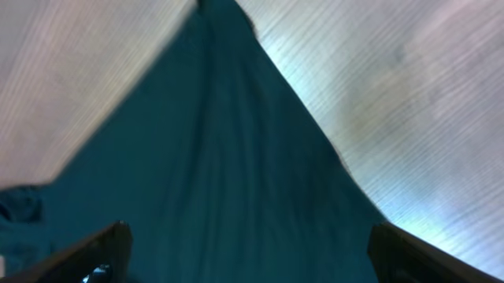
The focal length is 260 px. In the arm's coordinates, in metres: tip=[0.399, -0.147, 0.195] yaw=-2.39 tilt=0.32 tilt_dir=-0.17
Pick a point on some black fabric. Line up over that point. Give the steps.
Black fabric: at (207, 165)
Spot straight below the gripper: (285, 141)
Error right in the image ≈ -0.094 m
Error up in the image ≈ -0.035 m
Image right, in the arm's axes = (cos(yaw), sin(yaw)) = (cos(-2.39), sin(-2.39)) = (-0.731, -0.683)
Image up, in the arm's axes = (-sin(yaw), cos(yaw)) = (0.683, -0.731)
Move = error right × image right + error up × image up = -0.094 × (-0.731, -0.683) + (-0.035) × (0.683, -0.731) = (0.045, 0.090) m
New position = tip + move = (0.399, -0.147) + (0.045, 0.090) = (0.444, -0.057) m
Length of the move = √(0.045² + 0.090²) = 0.101 m
Lined up before the move (within 0.02 m)? 0.101 ≥ 0.02, so no
